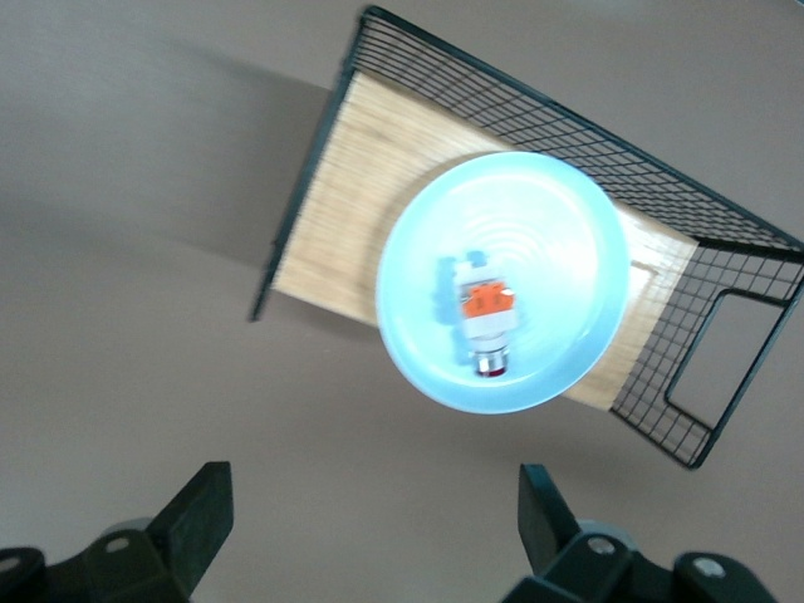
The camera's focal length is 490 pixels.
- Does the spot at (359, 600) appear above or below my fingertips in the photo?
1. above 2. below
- 2
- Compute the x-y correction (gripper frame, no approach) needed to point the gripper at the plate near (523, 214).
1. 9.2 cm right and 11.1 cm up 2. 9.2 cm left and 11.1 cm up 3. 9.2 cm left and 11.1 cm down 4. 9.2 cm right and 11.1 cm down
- 1
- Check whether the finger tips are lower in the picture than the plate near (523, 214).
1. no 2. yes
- 2
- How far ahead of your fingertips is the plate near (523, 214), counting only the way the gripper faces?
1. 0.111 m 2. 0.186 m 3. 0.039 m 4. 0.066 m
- 2
